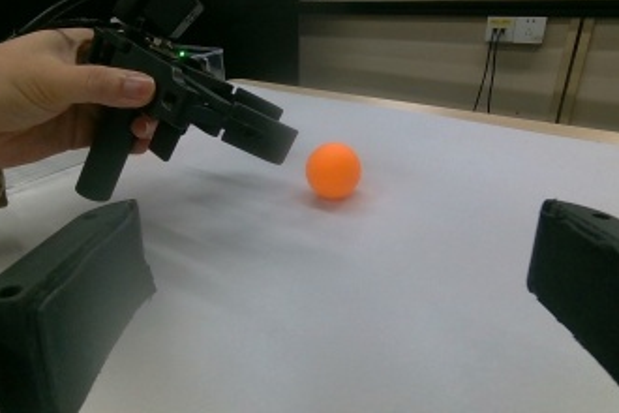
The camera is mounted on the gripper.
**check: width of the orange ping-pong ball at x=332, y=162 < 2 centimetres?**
Nope

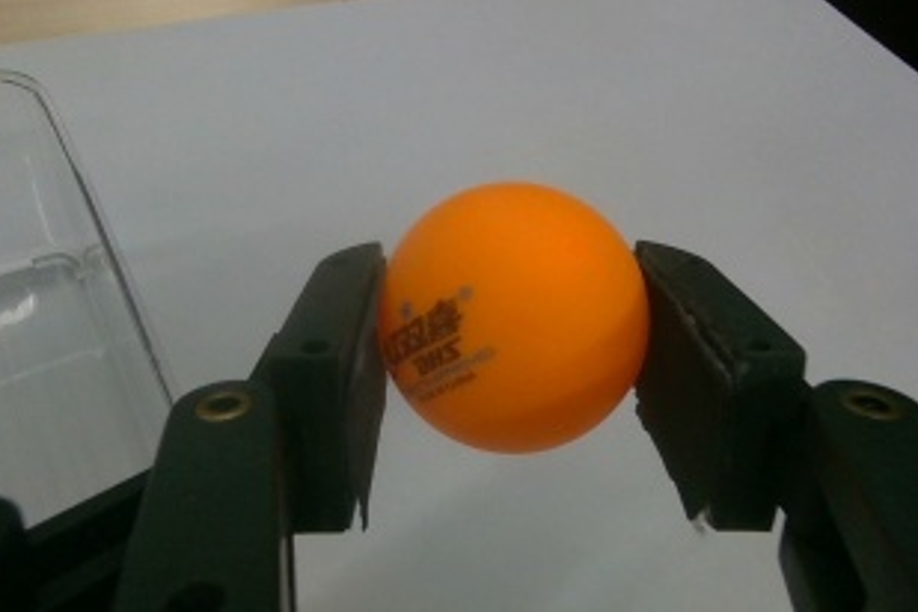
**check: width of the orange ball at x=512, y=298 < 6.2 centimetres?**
Yep

